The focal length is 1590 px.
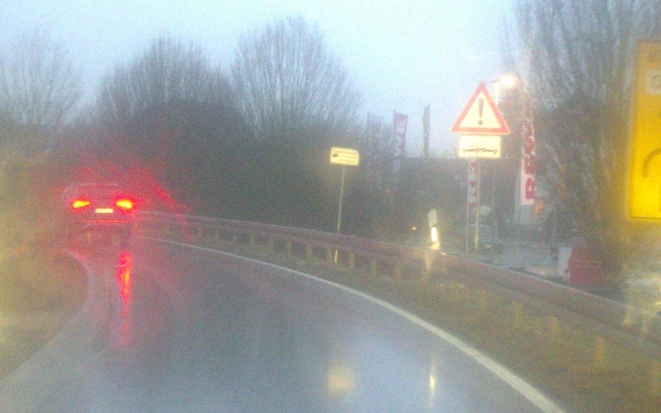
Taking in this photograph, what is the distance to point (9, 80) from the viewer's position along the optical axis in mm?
22987

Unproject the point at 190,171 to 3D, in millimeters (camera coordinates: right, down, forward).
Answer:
(-5322, -1333, 60592)

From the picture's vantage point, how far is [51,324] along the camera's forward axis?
16414mm

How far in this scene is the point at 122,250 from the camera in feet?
145

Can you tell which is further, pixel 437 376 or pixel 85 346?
pixel 437 376

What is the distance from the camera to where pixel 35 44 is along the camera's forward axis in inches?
911

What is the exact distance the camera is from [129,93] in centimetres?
5935

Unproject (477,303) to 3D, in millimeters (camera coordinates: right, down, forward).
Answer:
(2062, 1349, 22148)

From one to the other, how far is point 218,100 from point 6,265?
34.4m

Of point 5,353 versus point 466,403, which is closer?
point 5,353

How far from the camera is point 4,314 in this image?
1784 cm

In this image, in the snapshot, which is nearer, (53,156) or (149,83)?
(53,156)

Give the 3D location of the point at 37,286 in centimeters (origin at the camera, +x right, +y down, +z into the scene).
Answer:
(-332, 90, 1802)

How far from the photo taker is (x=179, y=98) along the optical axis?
5882cm

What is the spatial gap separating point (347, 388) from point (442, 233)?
11927mm

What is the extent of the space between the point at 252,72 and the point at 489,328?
1240 inches

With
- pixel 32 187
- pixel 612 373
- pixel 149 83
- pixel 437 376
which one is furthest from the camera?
pixel 149 83

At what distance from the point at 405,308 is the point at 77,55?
20.5 ft

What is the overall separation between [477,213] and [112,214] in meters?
23.6

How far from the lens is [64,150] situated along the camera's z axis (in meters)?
22.9

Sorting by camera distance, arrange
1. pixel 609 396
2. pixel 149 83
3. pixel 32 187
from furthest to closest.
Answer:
pixel 149 83 > pixel 32 187 > pixel 609 396

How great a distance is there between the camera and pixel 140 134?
5887cm

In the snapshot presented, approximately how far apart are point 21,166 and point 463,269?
6.55 m
